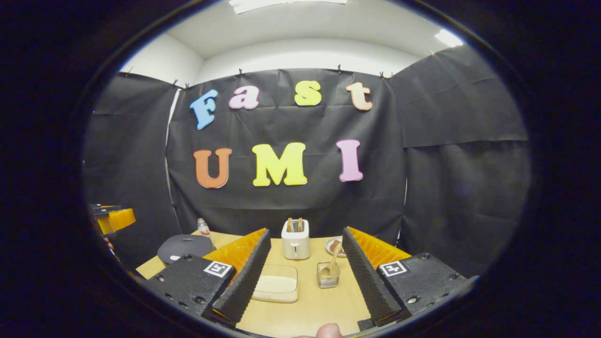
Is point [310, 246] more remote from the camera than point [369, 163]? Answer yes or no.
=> no
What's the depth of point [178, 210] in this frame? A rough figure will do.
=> I'd estimate 0.81 m.
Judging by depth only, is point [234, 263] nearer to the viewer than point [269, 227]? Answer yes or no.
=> yes
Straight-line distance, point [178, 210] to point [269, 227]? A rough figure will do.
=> 0.73 m
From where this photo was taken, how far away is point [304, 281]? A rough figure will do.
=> Roughly 0.46 m.
